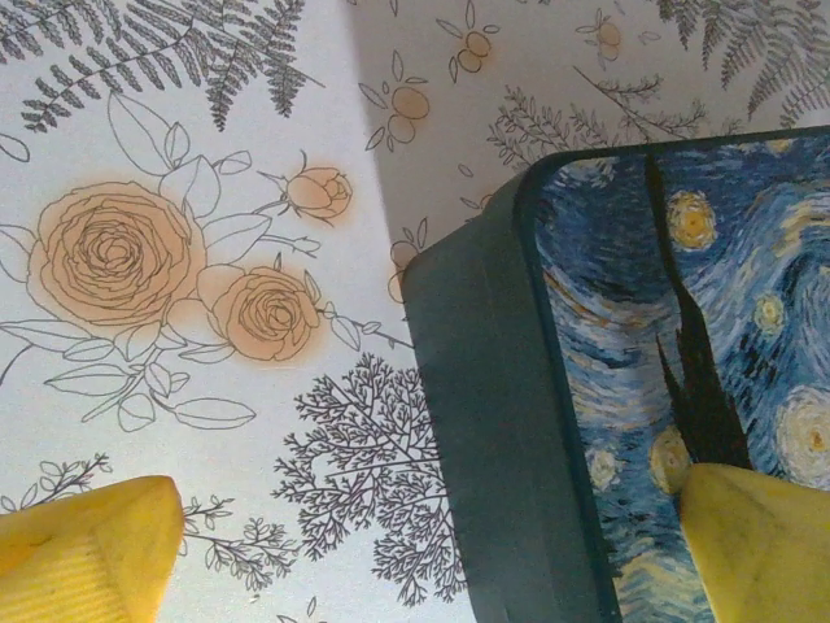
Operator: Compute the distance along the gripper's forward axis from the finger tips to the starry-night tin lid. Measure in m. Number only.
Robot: 0.037
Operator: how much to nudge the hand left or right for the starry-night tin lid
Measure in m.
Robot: 0.068 to the right
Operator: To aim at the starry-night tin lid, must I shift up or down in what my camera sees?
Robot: up
